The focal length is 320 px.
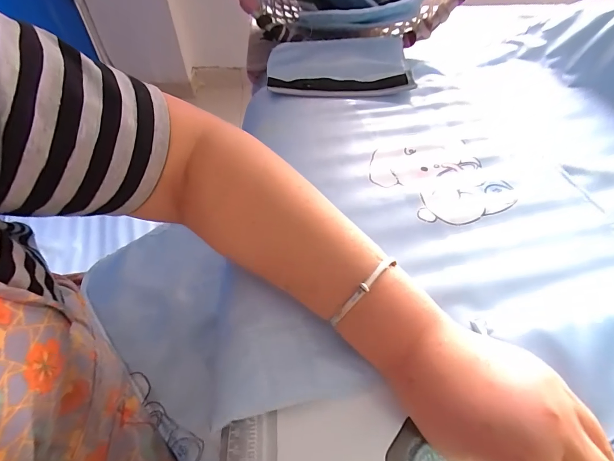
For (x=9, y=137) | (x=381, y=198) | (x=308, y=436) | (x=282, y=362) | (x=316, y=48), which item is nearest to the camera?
(x=9, y=137)

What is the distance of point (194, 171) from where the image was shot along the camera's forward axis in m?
0.220

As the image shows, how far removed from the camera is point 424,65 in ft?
1.617

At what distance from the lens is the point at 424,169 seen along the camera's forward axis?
1.180 ft

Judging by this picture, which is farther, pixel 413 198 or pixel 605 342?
pixel 413 198

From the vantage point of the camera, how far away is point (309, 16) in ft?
1.612

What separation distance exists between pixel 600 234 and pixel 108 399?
462 mm

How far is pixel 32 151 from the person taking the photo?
167 mm

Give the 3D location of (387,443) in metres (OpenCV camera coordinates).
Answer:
(0.051, 0.135, 0.205)

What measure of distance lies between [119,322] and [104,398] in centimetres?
11.9

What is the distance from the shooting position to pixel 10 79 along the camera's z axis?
154 millimetres

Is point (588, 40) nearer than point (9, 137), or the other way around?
point (9, 137)

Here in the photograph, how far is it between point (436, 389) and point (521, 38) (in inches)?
24.40

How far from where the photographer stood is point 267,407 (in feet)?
0.690

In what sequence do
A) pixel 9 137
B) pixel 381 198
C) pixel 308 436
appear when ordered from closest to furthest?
pixel 9 137 < pixel 308 436 < pixel 381 198

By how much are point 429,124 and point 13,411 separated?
455mm

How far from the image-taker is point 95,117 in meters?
0.183

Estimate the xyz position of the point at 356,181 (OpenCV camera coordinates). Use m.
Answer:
(0.053, -0.052, 0.345)

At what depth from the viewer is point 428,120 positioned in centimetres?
41.7

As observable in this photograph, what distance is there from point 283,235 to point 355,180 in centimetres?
15.9

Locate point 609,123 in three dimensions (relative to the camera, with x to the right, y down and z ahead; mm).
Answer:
(407, -144, 432)

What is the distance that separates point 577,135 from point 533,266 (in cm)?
24.1

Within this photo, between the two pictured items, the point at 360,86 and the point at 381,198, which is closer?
the point at 381,198
